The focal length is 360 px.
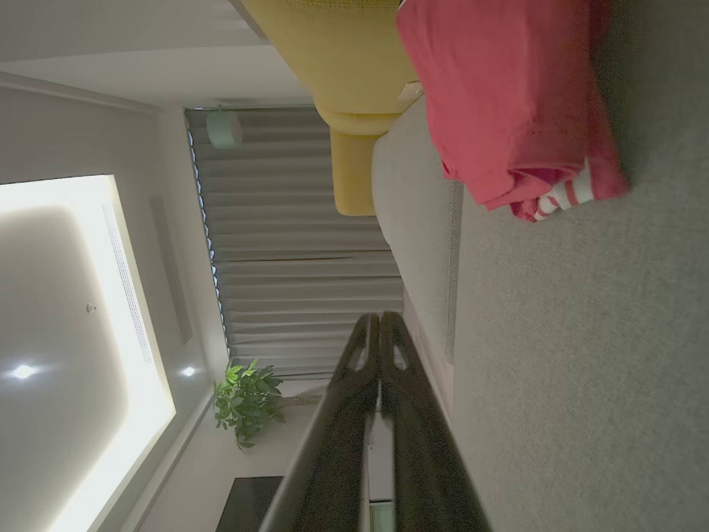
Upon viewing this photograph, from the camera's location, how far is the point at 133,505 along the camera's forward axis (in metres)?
2.563

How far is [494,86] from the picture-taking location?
0.575 feet

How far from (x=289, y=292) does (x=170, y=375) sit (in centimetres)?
142.8

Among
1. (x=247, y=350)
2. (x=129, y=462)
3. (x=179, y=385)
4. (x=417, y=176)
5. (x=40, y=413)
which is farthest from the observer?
(x=247, y=350)

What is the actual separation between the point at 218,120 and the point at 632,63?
343.1 centimetres

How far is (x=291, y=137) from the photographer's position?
3.715 m

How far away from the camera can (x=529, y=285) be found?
22.6 cm

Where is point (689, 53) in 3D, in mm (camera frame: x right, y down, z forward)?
(116, -74, 119)

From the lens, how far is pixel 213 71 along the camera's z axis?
2165 mm

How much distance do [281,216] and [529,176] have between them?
387.4 cm

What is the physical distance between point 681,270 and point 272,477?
130.42 inches

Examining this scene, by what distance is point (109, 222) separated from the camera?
9.202 feet

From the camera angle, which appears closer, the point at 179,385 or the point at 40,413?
the point at 40,413

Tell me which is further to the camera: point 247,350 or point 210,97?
point 247,350

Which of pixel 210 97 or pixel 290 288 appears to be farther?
pixel 290 288

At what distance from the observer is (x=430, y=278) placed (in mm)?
707

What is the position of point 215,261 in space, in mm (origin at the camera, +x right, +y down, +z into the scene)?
(-1504, -37, 4040)

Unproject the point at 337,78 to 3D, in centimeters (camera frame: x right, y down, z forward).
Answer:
(-3.6, -41.5, 84.2)

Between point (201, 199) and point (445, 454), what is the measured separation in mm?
4182

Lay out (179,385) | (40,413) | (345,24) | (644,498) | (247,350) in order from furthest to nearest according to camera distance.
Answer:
(247,350) > (179,385) > (40,413) > (345,24) > (644,498)

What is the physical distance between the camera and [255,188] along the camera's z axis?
3844 millimetres

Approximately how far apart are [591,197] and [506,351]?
0.141 meters

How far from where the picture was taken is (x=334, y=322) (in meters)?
4.232
